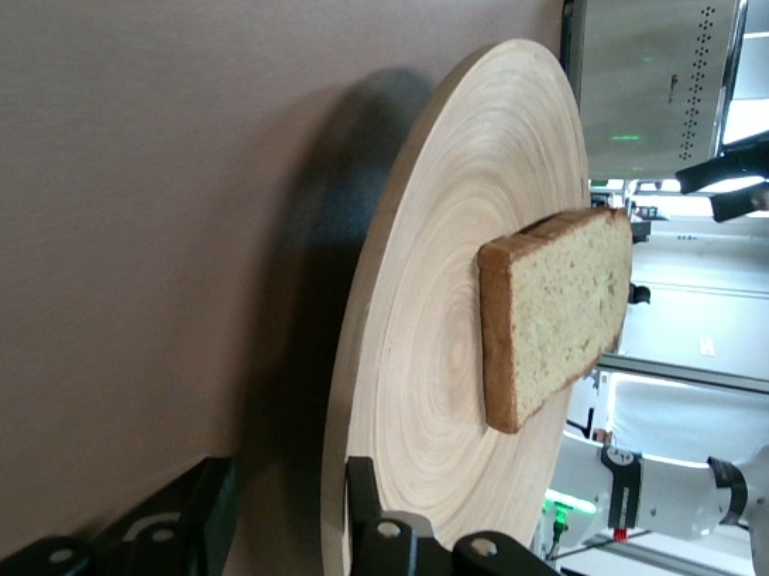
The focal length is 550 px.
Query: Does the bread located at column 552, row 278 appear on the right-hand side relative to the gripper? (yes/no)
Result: yes
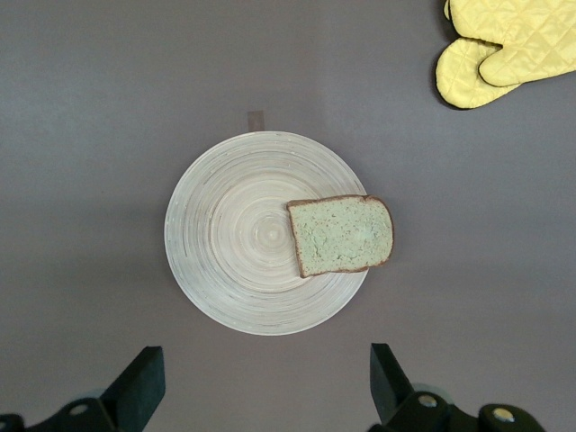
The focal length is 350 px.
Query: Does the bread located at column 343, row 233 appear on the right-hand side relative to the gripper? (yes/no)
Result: yes
